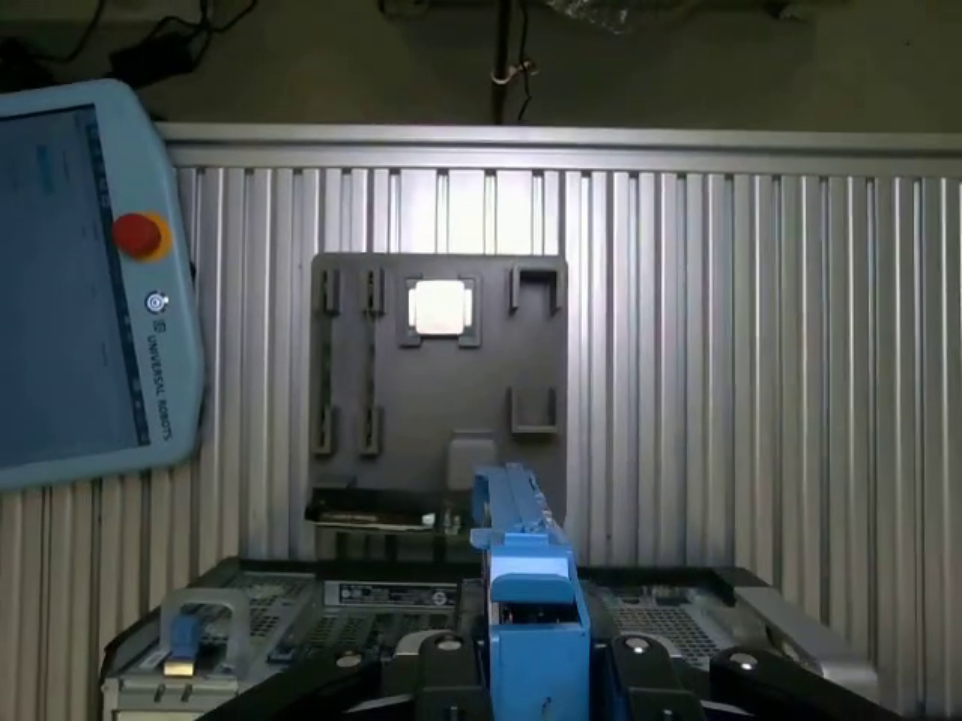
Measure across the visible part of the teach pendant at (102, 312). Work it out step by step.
True size: about 29.5 cm
Opposite edges: (102, 80), (102, 475)
Apparent size = 475 - 80 = 395 px
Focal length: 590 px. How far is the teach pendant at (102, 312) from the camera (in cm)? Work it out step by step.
Depth = focal length * true size / apparent size = 590 * 29.5 / 395 = 44.1 cm
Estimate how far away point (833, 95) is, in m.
1.33
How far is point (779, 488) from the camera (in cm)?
48.1
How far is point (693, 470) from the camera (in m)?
0.48
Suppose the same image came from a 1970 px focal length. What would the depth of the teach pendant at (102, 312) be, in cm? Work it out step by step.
Depth = focal length * true size / apparent size = 1970 * 29.5 / 395 = 147.1 cm
